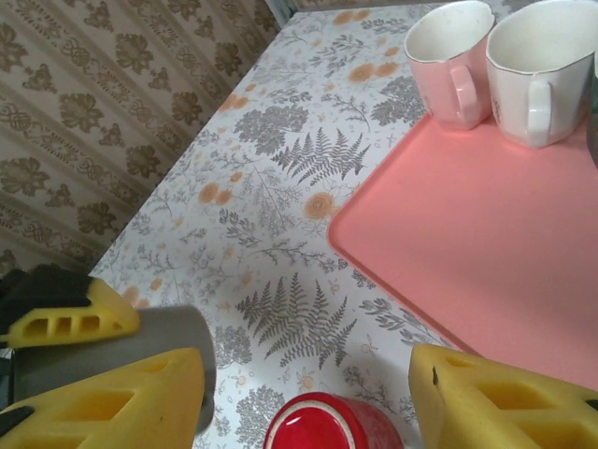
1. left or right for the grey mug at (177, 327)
left
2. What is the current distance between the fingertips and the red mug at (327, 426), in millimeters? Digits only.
186
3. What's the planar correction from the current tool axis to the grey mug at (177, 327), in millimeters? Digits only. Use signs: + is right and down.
-81, 89
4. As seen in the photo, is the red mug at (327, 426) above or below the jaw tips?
below
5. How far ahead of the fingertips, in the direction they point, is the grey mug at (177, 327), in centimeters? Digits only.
11.7
